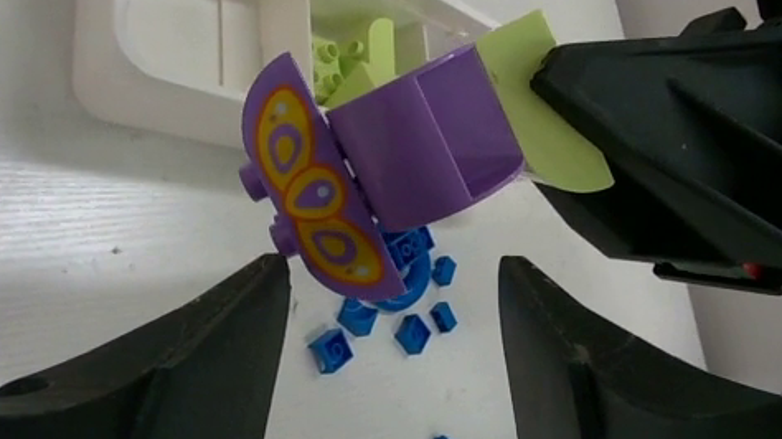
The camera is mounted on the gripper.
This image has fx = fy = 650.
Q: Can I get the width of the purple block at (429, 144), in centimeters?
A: 3.7 cm
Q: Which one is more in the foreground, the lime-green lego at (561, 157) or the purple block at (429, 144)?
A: The purple block
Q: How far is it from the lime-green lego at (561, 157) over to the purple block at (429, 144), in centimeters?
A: 4.0 cm
